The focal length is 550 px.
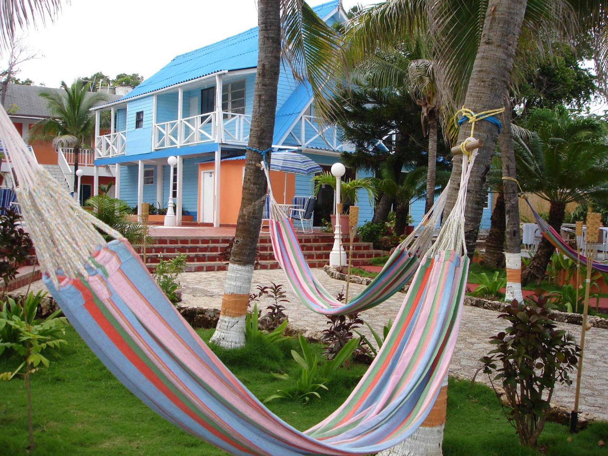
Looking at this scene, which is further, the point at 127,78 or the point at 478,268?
the point at 127,78

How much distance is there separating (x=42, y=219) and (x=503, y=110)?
239 centimetres

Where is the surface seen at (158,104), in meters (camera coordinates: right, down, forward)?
(-4.68, -3.97, 17.81)

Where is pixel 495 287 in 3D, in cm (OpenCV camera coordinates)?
(271, 84, 786)

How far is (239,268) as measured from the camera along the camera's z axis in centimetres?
445

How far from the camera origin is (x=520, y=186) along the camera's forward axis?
9.02 meters

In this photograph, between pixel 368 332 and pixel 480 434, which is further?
pixel 368 332

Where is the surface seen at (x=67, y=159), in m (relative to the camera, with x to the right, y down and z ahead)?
(-10.32, -3.00, 24.25)

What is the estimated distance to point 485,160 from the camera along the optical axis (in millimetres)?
2982

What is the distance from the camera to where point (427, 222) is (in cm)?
331

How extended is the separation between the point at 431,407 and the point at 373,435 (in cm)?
29

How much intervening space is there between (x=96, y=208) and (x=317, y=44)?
321 cm

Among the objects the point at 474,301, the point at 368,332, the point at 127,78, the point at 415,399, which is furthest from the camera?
the point at 127,78

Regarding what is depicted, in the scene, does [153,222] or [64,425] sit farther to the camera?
[153,222]

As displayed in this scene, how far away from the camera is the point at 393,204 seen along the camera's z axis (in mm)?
18203

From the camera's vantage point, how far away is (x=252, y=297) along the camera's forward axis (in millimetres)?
5785

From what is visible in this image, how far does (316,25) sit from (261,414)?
4961mm

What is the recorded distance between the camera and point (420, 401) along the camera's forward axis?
2.34 m

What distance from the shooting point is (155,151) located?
17.0m

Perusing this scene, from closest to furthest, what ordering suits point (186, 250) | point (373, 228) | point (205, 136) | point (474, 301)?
point (474, 301) < point (186, 250) < point (373, 228) < point (205, 136)

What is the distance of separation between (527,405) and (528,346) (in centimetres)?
34

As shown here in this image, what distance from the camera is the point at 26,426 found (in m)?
3.21

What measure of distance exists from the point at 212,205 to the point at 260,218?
12338mm
